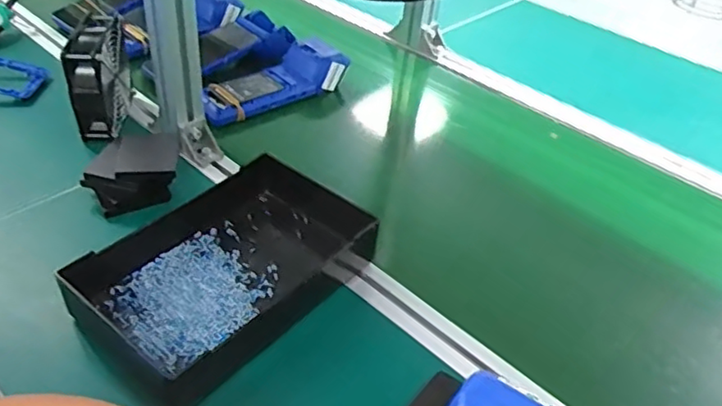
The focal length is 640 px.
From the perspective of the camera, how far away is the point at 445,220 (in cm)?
123.3

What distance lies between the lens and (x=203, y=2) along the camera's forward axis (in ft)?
3.167

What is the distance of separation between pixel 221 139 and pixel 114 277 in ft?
1.029

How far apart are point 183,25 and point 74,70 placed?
0.450 feet

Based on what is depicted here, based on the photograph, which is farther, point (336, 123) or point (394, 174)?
point (394, 174)

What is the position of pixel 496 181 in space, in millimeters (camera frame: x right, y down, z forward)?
(253, -39, 1212)

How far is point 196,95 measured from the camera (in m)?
0.741

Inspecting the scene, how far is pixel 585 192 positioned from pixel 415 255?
32.8cm

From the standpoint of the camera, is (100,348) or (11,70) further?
(11,70)

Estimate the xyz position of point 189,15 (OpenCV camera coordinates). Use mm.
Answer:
(-188, -206, 694)

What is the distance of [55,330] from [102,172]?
17.6 cm

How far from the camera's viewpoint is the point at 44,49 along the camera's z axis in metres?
0.999

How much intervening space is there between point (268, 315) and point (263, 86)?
1.402 feet

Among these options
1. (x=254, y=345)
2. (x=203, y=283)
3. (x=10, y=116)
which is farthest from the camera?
(x=10, y=116)

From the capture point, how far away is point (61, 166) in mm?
901

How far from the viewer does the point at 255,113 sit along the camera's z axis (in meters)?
0.846

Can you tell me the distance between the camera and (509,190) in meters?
1.218

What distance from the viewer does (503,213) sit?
4.061 feet

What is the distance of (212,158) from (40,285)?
0.255m

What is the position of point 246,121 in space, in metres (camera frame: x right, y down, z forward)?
(-0.153, -0.109, 0.846)

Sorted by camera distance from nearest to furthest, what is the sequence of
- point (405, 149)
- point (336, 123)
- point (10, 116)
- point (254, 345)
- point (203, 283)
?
point (254, 345) → point (203, 283) → point (10, 116) → point (336, 123) → point (405, 149)

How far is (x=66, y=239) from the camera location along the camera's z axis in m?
0.610

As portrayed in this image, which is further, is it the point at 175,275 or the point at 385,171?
the point at 385,171
